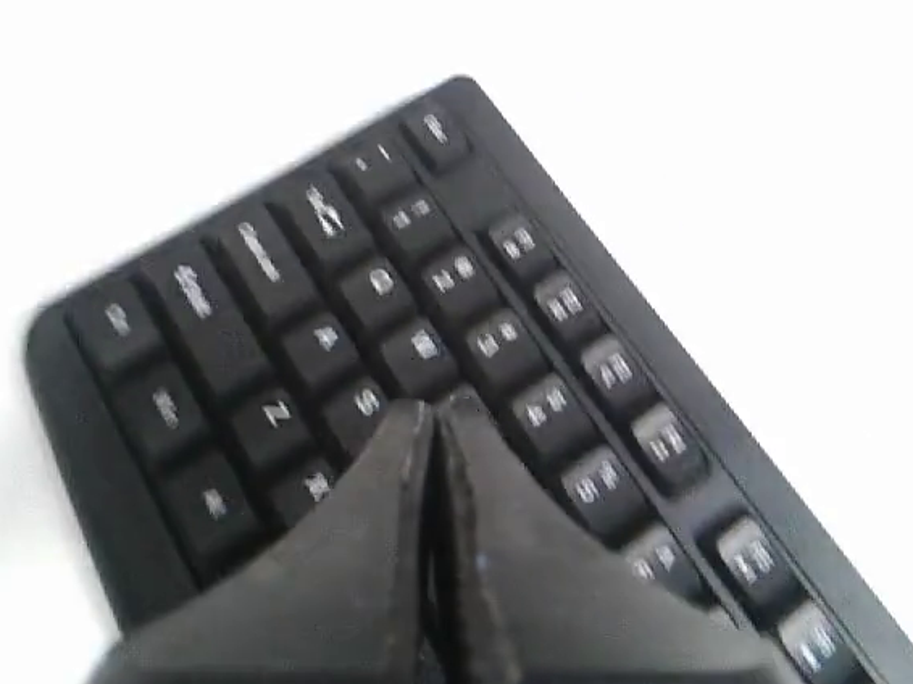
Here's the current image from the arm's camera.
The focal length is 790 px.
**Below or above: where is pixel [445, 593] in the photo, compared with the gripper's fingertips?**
below

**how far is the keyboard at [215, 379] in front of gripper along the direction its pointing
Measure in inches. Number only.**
2.7

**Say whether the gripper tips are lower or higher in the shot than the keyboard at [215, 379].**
lower

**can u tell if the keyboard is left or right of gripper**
left

